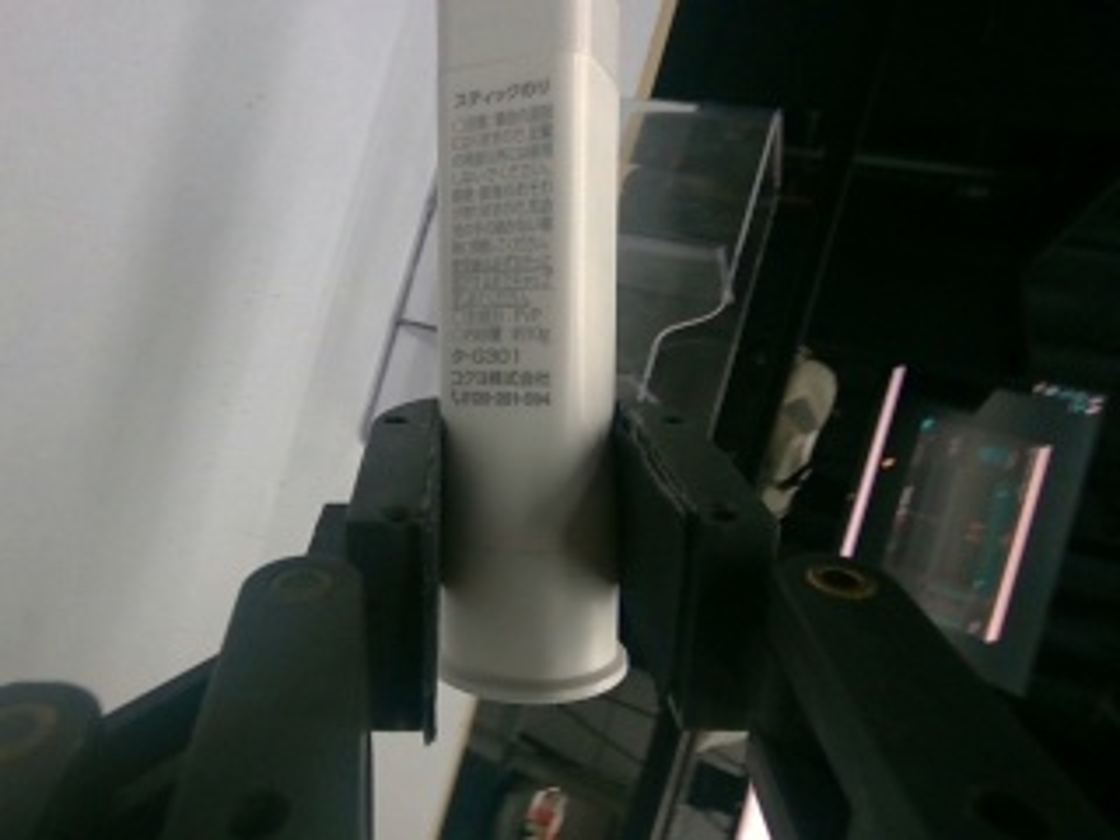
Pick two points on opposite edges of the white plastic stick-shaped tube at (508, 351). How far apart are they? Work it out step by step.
Actual size: about 1.9 cm
Edge pixels: (443, 352), (615, 350)
Size in the image = sqrt((615 - 443)^2 + (352 - 350)^2) = 172 px
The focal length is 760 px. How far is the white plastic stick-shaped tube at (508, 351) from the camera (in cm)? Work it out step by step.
Distance from the camera = focal length * actual size / size in the image = 760 * 1.9 / 172 = 8.4 cm
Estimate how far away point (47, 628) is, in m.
0.16
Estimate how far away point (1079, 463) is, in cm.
117.1
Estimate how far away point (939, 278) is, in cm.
139.6
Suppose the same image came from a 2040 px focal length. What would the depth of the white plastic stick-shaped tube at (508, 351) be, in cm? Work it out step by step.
Distance from the camera = focal length * actual size / size in the image = 2040 * 1.9 / 172 = 22.5 cm
